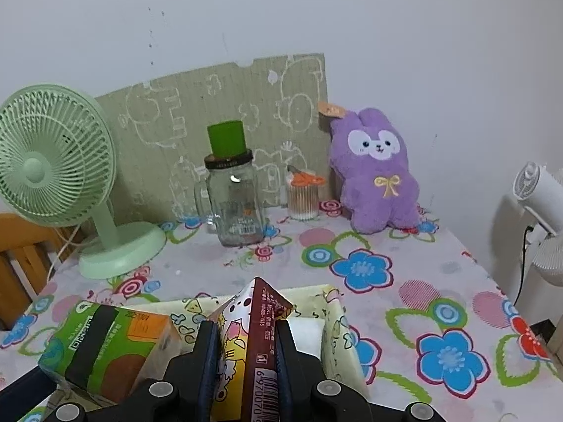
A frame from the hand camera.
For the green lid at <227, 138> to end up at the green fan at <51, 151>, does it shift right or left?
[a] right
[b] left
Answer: [b]
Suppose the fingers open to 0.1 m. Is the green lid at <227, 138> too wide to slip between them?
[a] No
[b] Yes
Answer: [a]
